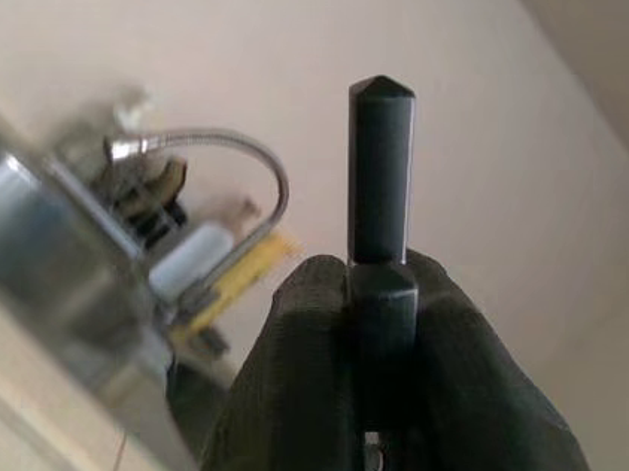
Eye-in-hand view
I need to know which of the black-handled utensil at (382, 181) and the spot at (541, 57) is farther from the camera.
The spot at (541, 57).
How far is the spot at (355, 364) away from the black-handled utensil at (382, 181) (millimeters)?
23 mm.
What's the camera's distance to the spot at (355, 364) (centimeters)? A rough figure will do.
7 cm.
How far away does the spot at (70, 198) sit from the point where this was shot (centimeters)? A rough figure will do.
80 cm.
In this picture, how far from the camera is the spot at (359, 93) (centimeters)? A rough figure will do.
7 cm.
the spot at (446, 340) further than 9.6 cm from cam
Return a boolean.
False
